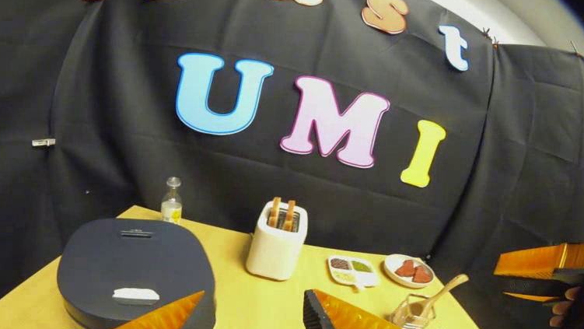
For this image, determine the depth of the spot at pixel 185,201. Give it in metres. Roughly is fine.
0.86m
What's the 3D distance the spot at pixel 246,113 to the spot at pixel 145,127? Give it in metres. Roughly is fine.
0.37m
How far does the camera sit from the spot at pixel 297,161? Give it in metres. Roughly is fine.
0.87m
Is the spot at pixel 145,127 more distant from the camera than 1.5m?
nope
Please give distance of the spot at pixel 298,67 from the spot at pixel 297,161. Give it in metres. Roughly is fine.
0.38m
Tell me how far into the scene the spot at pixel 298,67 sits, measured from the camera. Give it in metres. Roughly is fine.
0.81m
